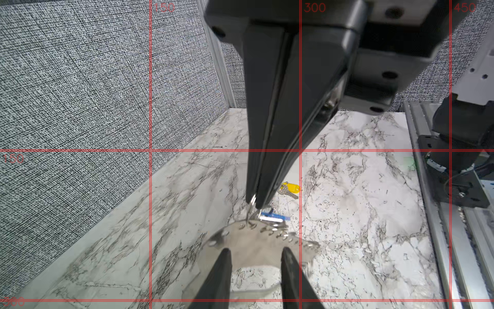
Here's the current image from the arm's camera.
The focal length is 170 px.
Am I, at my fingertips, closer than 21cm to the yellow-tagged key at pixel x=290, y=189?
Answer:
no
